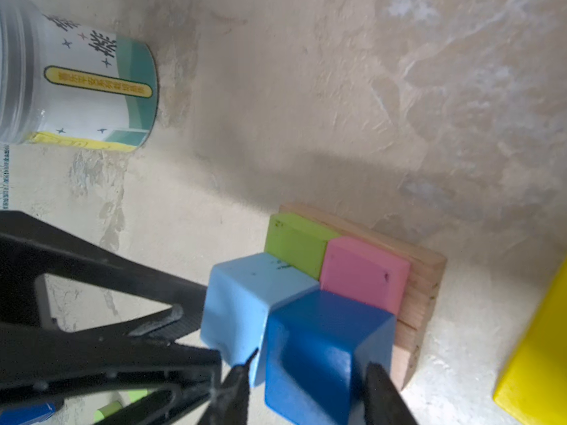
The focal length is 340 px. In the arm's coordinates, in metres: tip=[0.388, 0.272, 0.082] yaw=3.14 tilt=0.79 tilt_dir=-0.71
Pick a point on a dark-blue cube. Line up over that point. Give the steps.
Dark-blue cube: pixel (320, 355)
Going straight down, the gripper lands at: (310, 382)
Offset right in the picture ≈ 0.004 m
Offset up in the picture ≈ 0.008 m
Picture right, in the arm's axes = (cos(yaw), sin(yaw)) = (cos(3.14), sin(3.14)) = (-1.000, 0.002)
Picture up, in the arm's axes = (-sin(yaw), cos(yaw)) = (-0.002, -1.000)
Move = offset right × picture right + offset up × picture up = 0.004 × (-1.000, 0.002) + 0.008 × (-0.002, -1.000) = (-0.004, -0.008) m
New position = tip + move = (0.388, 0.272) + (-0.004, -0.008) = (0.384, 0.264) m
Length of the move = √((-0.004)² + (-0.008)²) = 0.009 m
Already lined up (within 0.02 m)? 0.009 < 0.02, so yes
